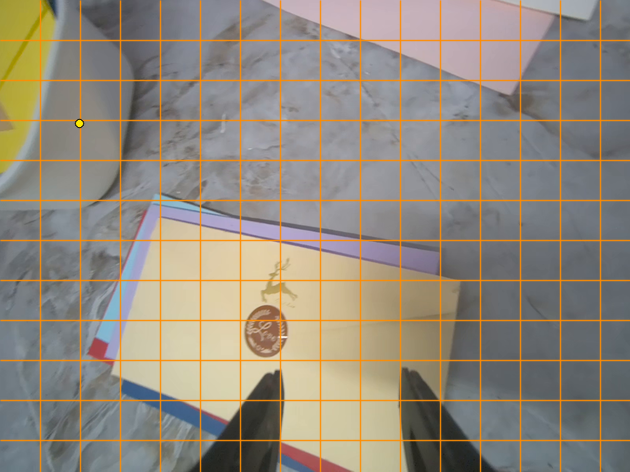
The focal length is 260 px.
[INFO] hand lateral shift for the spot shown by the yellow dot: 18.9 cm to the left
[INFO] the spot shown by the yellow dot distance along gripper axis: 13.7 cm
